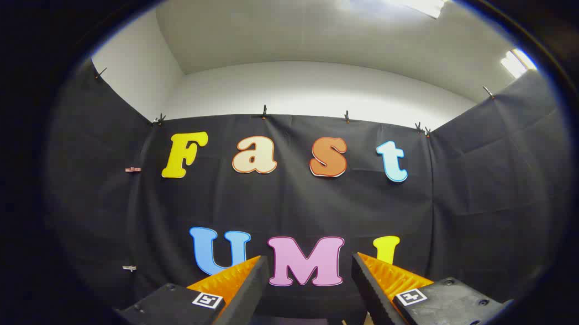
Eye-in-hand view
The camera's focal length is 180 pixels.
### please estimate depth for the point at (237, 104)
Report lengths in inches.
about 64.1 in

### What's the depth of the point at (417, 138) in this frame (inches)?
about 36.8 in

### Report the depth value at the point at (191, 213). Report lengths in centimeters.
about 75.9 cm

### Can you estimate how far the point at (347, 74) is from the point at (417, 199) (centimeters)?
about 180.1 cm

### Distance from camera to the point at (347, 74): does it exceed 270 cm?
no

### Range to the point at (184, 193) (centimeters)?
about 80.0 cm

